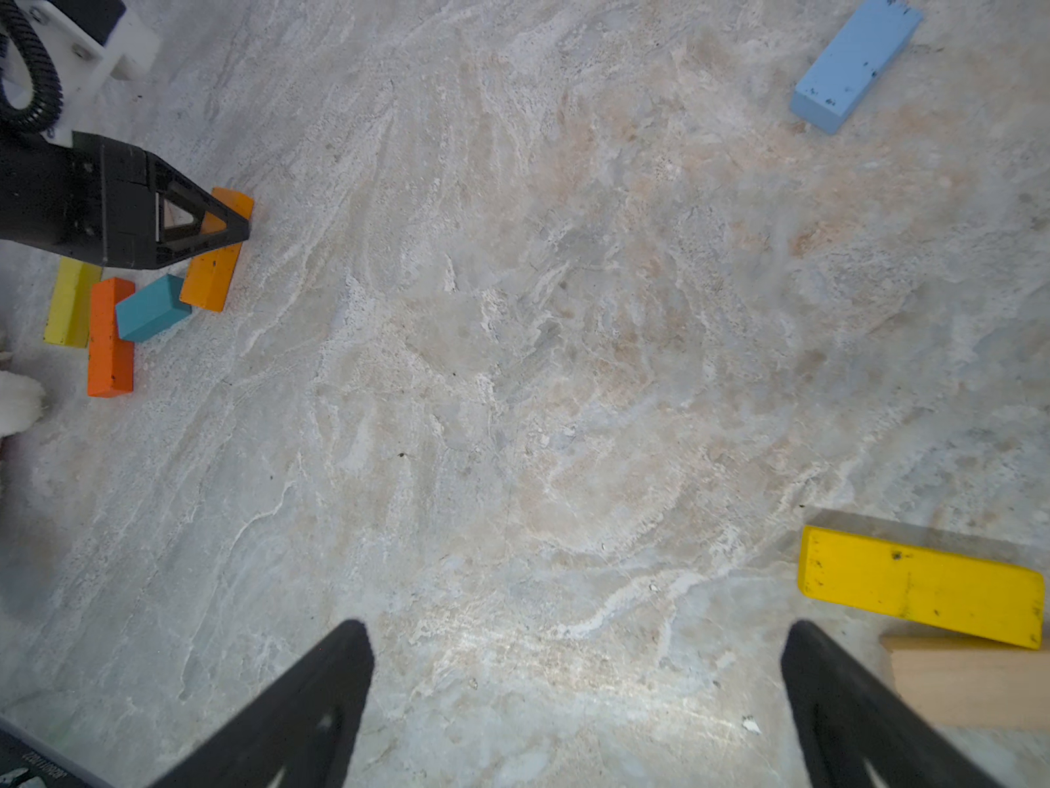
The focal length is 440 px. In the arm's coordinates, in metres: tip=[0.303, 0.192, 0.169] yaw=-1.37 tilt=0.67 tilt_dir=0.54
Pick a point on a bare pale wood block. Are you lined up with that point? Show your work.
Bare pale wood block: pixel (1014, 684)
Going straight down, the gripper lands at: (656, 541)
Error right in the picture: about 0.153 m
Error up in the picture: about -0.046 m
Picture right, in the arm's axes = (cos(yaw), sin(yaw)) = (cos(-1.37), sin(-1.37)) = (0.199, -0.980)
Picture up, in the arm's axes = (-sin(yaw), cos(yaw)) = (0.980, 0.199)
Move = error right * picture right + error up * picture up = 0.153 * (0.199, -0.980) + (-0.046) * (0.980, 0.199) = (-0.015, -0.159) m
New position = tip + move = (0.303, 0.192) + (-0.015, -0.159) = (0.288, 0.033) m
Distance to move = sqrt((-0.015)^2 + (-0.159)^2) = 0.160 m
Lined up (within 0.02 m)? 0.160 >= 0.02, so no
